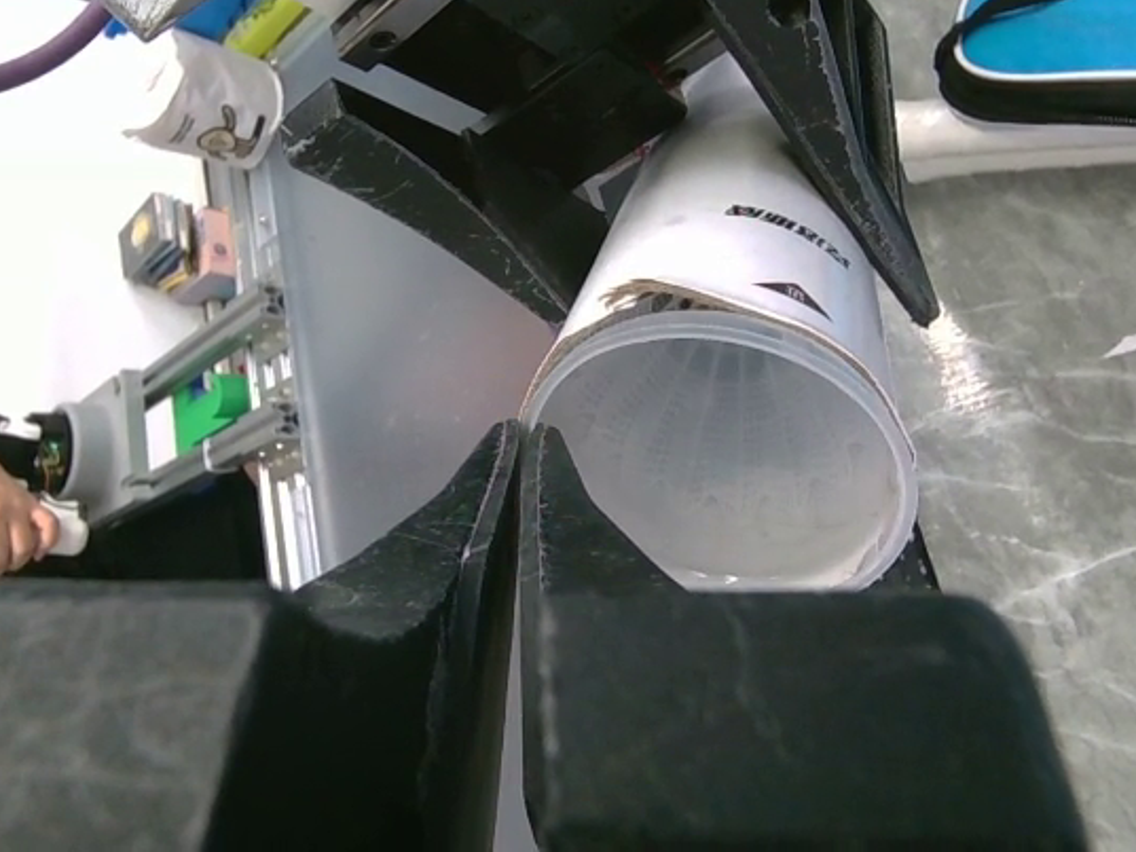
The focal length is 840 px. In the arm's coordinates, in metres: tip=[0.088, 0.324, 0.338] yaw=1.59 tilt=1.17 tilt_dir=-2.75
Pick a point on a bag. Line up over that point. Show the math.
Bag: pixel (1086, 28)
Where the gripper would land: (998, 464)
Gap right in the picture ≈ 0.060 m
Gap up in the picture ≈ 0.174 m
Picture right, in the arm's axes = (cos(yaw), sin(yaw)) = (cos(1.59), sin(1.59)) = (-0.019, 1.000)
Picture up, in the arm's axes = (-sin(yaw), cos(yaw)) = (-1.000, -0.019)
Move = gap right * picture right + gap up * picture up = 0.060 * (-0.019, 1.000) + 0.174 * (-1.000, -0.019) = (-0.175, 0.057) m
Goal = tip + move = (0.088, 0.324) + (-0.175, 0.057) = (-0.087, 0.381) m
Length of the move = sqrt((-0.175)^2 + 0.057^2) = 0.184 m
Lined up before moving (within 0.02 m)? 0.184 >= 0.02, so no
